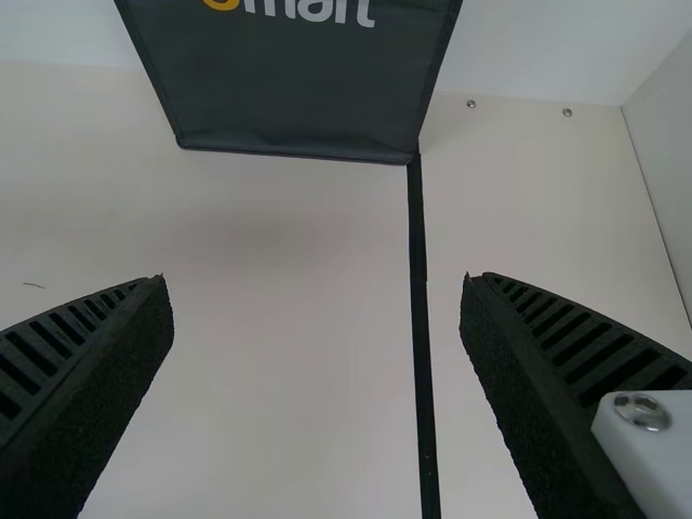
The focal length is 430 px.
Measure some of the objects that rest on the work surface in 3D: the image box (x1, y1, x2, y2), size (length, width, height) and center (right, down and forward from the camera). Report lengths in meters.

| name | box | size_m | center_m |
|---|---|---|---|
| black strip | [176, 135, 412, 165] | [0.286, 0.013, 0.017] | [-0.063, -0.134, 0.529] |

